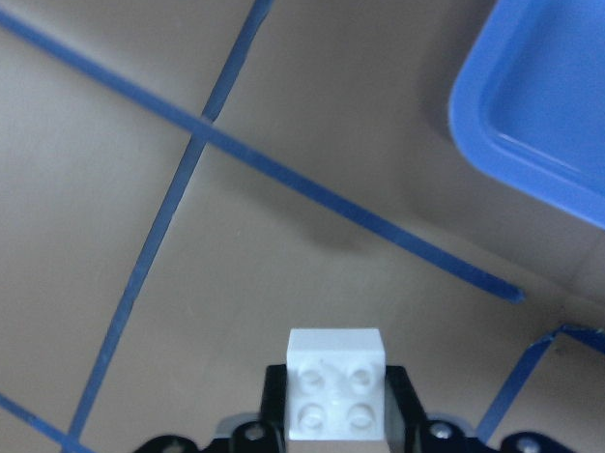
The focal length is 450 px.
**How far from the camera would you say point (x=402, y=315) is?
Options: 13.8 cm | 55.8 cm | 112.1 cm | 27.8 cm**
27.8 cm

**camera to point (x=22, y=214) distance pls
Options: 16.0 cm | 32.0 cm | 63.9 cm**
32.0 cm

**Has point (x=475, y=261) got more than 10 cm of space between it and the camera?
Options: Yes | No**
Yes

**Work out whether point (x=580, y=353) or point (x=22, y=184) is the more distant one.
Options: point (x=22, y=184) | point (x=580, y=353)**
point (x=22, y=184)

